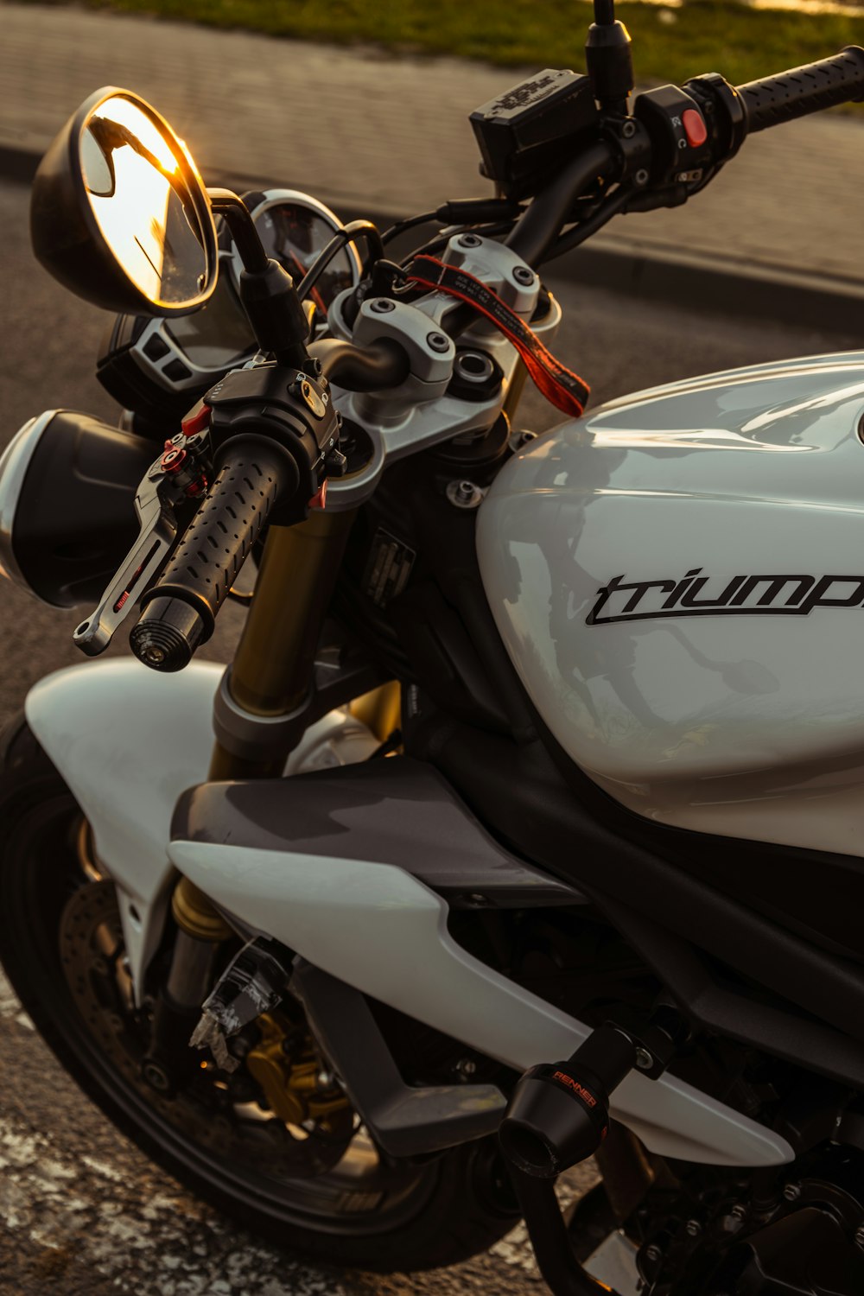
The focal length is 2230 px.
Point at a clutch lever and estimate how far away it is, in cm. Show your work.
Pixel: (153, 533)
Edge pixels: (88, 655), (205, 429)
Span in pixels = √((205 − 88)² + (655 − 429)²) = 254 px
True span ≈ 15.3 cm
Depth = focal length × true span ÷ span in pixels = 2230 × 15.3 ÷ 254 = 134.3 cm
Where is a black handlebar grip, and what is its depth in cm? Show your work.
Pixel: (210, 554)
Edge pixels: (148, 665), (272, 442)
Span in pixels = √((272 − 148)² + (665 − 442)²) = 255 px
True span ≈ 14.4 cm
Depth = focal length × true span ÷ span in pixels = 2230 × 14.4 ÷ 255 = 125.9 cm
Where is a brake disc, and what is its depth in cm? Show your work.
Pixel: (210, 1089)
Edge pixels: (60, 938), (324, 1172)
Span in pixels = √((324 − 60)² + (1172 − 938)²) = 353 px
True span ≈ 31.4 cm
Depth = focal length × true span ÷ span in pixels = 2230 × 31.4 ÷ 353 = 198.4 cm
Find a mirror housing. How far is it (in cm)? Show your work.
Pixel: (123, 210)
Edge pixels: (82, 104), (165, 314)
Span in pixels = √((165 − 82)² + (314 − 104)²) = 226 px
True span ≈ 12.9 cm
Depth = focal length × true span ÷ span in pixels = 2230 × 12.9 ÷ 226 = 127.3 cm
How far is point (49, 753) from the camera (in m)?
1.843
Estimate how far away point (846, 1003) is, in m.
1.427
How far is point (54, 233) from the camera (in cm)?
124.3
